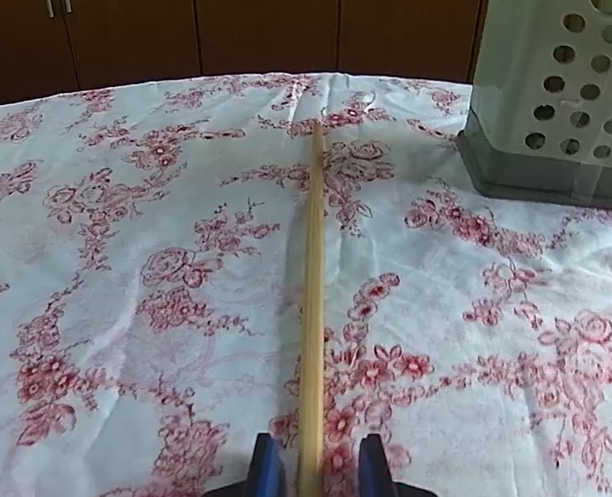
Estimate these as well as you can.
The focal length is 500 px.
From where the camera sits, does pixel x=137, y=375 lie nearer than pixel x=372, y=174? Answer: Yes.
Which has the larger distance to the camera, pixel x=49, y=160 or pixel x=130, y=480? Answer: Pixel x=49, y=160.
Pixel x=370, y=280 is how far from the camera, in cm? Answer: 17.4 centimeters.
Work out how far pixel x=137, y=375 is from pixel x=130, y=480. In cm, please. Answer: 3.5 centimeters.
